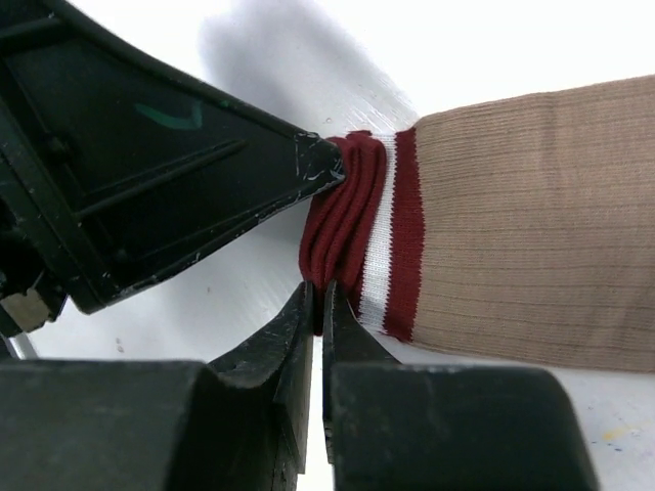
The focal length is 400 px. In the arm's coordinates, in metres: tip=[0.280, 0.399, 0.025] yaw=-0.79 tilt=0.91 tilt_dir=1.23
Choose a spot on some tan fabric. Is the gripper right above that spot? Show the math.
Tan fabric: at (537, 183)
Going straight down, the gripper lands at: (329, 290)
Error right in the image ≈ 0.070 m
Error up in the image ≈ 0.039 m
Image right, in the arm's axes = (cos(yaw), sin(yaw)) = (cos(-0.79), sin(-0.79)) = (0.704, -0.710)
Image up, in the arm's axes = (-sin(yaw), cos(yaw)) = (0.710, 0.704)
Move = error right · image right + error up · image up = 0.070 · (0.704, -0.710) + 0.039 · (0.710, 0.704) = (0.077, -0.022) m
Goal = tip + move = (0.280, 0.399) + (0.077, -0.022) = (0.357, 0.377) m
Distance to move = √(0.077² + (-0.022)²) = 0.080 m
Lined up (within 0.02 m)? 0.080 ≥ 0.02, so no
